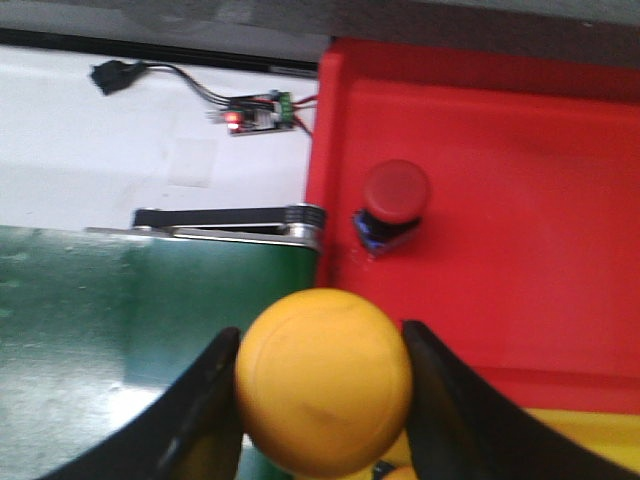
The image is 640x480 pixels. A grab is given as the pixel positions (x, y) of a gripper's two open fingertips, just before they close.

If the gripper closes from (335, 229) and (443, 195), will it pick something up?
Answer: Yes

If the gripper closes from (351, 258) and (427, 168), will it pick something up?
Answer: Yes

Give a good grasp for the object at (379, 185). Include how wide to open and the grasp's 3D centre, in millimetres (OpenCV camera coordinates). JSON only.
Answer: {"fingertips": [[343, 196], [437, 227]], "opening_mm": 59, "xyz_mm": [44, -10, 296]}

